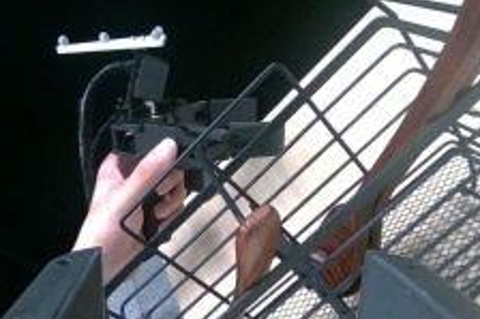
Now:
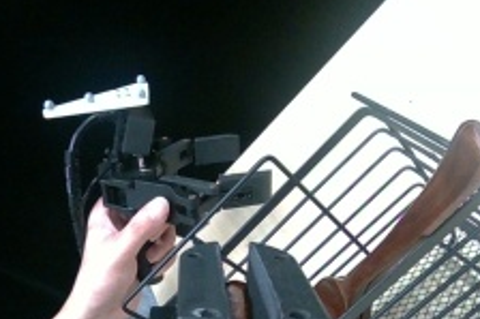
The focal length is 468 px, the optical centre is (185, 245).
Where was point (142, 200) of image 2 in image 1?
[150, 143]
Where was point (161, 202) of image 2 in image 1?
[169, 144]
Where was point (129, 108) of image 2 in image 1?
[143, 50]
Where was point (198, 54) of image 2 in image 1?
[222, 49]
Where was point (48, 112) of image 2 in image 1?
[62, 48]
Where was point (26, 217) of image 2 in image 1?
[46, 207]
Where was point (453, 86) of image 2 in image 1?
hidden
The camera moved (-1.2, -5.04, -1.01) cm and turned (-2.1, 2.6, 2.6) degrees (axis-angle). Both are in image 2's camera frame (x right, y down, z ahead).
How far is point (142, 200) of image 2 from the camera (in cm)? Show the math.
Same point in image 1: (150, 143)
Lens distortion: small
With the camera's turn undone = (150, 143) rotated by (2.1, -2.6, -2.6) degrees = (123, 127)
Shift in y = 127 − 200 = -73 px
Pixels from centre = 127 − 245 = -118 px
Depth = (focal length × move down − pixels from centre × move ahead) / shift = (468 × (-5.04) − (-118) × (-1.01)) / (-73) = (-2358.72 − 119.18) / (-73) = -2477.9 / (-73) = 33.9 cm
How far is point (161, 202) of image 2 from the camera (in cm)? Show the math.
Same point in image 1: (169, 144)
Lens distortion: small
With the camera's turn undone = (169, 144) rotated by (2.1, -2.6, -2.6) degrees = (142, 127)
Shift in y = 127 − 202 = -75 px
Pixels from centre = 127 − 245 = -118 px
Depth = (focal length × move down − pixels from centre × move ahead) / shift = (468 × (-5.04) − (-118) × (-1.01)) / (-75) = (-2358.72 − 119.18) / (-75) = -2477.9 / (-75) = 33.0 cm
